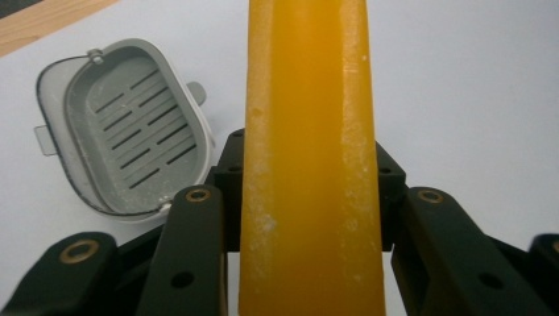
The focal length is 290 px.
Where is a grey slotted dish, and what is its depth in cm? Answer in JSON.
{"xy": [124, 129], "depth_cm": 20.2}
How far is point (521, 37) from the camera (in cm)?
28.5
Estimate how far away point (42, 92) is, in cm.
17.3
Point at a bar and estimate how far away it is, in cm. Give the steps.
Position in the image: (310, 158)
Endpoints: (244, 157), (376, 157)
Apparent size = 376 − 244 = 132 px
Real size ≈ 3.5 cm
Depth = focal length × real size ÷ apparent size = 290 × 3.5 ÷ 132 = 7.7 cm
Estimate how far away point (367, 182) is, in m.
0.074
